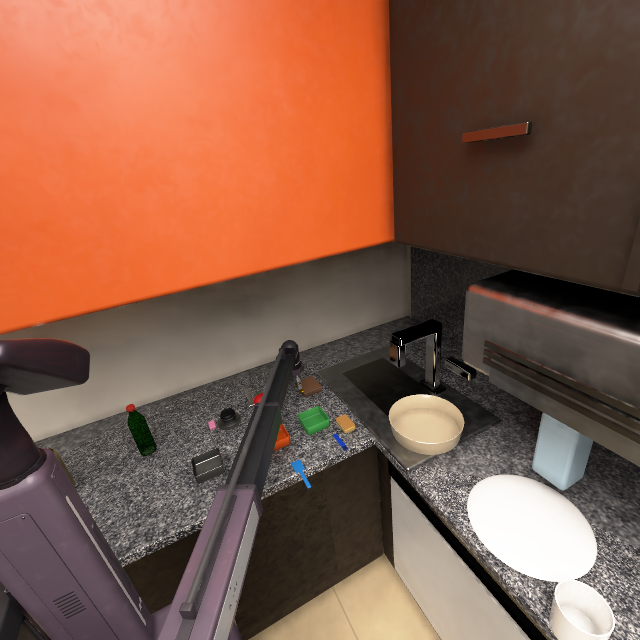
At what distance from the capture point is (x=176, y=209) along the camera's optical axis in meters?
0.765

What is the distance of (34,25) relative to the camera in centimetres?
58.0

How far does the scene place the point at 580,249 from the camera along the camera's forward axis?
0.577m

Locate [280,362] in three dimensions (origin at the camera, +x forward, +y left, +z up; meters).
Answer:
(1.329, 0.154, -0.166)

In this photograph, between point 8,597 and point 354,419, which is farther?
point 354,419

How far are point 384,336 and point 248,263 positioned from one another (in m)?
1.255

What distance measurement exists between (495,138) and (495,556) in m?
0.967

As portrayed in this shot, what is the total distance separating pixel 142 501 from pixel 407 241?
1.191 meters

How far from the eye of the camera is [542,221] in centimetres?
62.1

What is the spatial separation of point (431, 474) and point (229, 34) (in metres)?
1.279

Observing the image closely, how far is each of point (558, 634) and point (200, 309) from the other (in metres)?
1.550

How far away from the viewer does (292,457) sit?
1.230 meters

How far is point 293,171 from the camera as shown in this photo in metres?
0.850

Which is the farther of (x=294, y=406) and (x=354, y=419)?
(x=294, y=406)

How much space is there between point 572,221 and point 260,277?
1.317 m

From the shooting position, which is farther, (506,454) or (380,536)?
(380,536)

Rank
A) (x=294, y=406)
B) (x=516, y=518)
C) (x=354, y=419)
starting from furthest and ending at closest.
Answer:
(x=294, y=406) > (x=354, y=419) > (x=516, y=518)

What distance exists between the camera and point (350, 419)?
1336 mm

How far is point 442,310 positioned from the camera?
1830 mm

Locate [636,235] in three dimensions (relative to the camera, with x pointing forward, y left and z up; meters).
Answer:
(0.488, -0.454, 0.121)

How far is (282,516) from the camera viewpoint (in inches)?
52.02

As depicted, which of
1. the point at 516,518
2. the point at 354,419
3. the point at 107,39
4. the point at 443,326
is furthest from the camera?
the point at 443,326

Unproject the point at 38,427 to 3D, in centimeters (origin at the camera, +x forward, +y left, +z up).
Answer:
(146.5, 121.0, -46.2)
